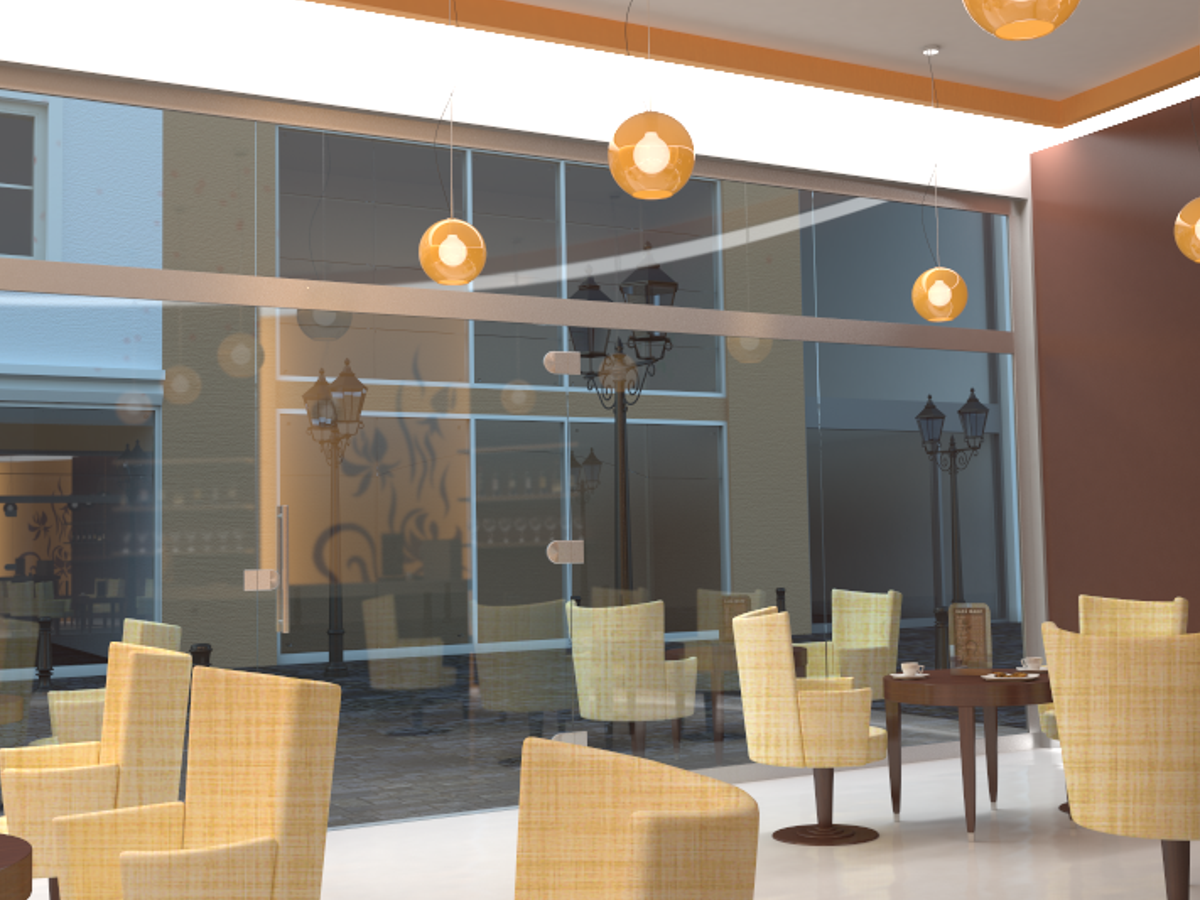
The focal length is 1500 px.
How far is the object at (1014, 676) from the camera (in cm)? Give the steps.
Opposite edges: (982, 676), (1039, 675)
Actual size: about 25.8 cm
Size in the image = sqrt((1039 - 982)^2 + (676 - 675)^2) = 57 px
Distance = focal length * actual size / size in the image = 1500 * 25.8 / 57 = 678.9 cm
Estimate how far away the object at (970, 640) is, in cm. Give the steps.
Opposite edges: (969, 603), (970, 668)
Actual size: about 30.6 cm
Size in the image = sqrt((970 - 969)^2 + (668 - 603)^2) = 65 px
Distance = focal length * actual size / size in the image = 1500 * 30.6 / 65 = 706.2 cm
